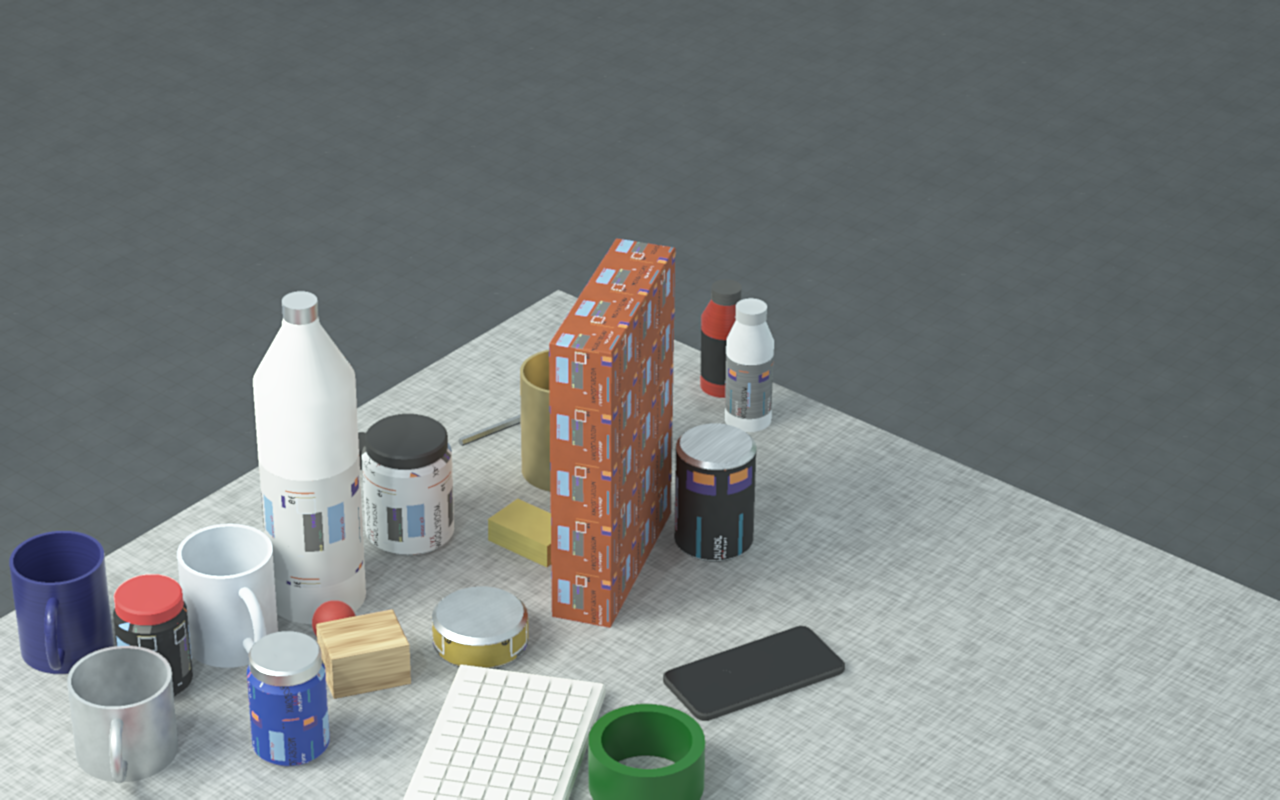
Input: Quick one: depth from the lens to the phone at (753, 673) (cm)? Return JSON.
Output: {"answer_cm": 269}
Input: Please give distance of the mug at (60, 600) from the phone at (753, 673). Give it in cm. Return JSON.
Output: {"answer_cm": 60}
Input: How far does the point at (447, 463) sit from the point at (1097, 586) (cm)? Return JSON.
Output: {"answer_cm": 61}
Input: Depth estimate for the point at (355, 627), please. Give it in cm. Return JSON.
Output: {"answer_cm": 268}
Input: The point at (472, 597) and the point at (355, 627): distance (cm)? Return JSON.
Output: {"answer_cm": 12}
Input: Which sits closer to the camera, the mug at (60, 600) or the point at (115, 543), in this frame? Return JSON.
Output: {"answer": "mug at (60, 600)"}
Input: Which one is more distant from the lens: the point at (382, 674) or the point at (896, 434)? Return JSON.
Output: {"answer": "point at (896, 434)"}
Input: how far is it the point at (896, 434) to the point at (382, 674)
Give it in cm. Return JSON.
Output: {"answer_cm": 191}
